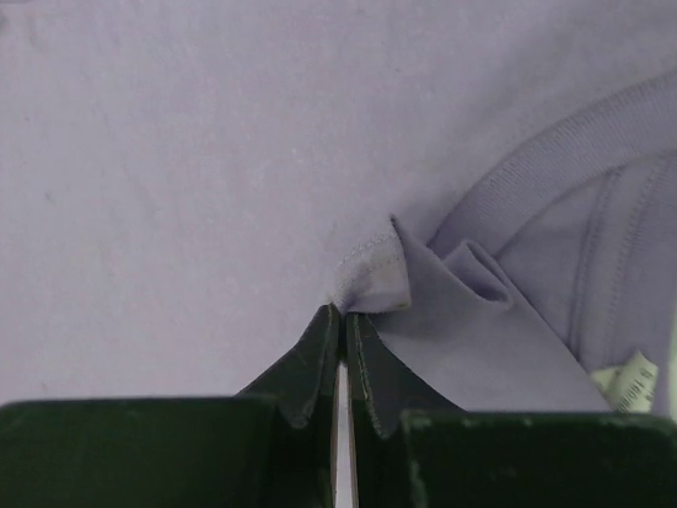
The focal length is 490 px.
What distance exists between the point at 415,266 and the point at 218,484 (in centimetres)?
12.0

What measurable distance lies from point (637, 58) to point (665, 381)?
91 mm

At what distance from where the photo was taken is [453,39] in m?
0.14

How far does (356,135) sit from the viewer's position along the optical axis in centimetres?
15.9

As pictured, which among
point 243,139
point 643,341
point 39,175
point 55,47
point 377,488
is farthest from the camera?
point 39,175

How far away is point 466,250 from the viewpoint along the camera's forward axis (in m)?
0.15

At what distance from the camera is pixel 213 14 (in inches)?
6.69

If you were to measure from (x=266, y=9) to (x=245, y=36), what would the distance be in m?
0.01

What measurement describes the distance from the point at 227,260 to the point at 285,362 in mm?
110

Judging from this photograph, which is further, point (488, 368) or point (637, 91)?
point (488, 368)

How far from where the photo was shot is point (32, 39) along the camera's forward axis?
215 millimetres

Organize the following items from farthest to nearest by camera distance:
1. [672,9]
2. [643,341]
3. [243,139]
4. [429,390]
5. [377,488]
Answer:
[243,139] → [643,341] → [672,9] → [429,390] → [377,488]

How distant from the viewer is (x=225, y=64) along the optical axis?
0.569 feet

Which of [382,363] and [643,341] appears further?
[643,341]

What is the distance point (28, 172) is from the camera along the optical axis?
244 mm

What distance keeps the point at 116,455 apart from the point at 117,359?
0.25 m

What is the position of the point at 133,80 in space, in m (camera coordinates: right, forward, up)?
(-0.082, 0.195, 0.069)

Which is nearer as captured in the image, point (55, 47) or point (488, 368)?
point (488, 368)

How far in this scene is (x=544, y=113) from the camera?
0.432 feet

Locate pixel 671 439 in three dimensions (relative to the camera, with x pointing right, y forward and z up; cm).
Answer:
(2.2, 3.2, -1.3)

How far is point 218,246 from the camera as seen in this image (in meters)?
0.20

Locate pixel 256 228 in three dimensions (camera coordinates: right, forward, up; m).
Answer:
(-0.032, 0.189, 0.010)
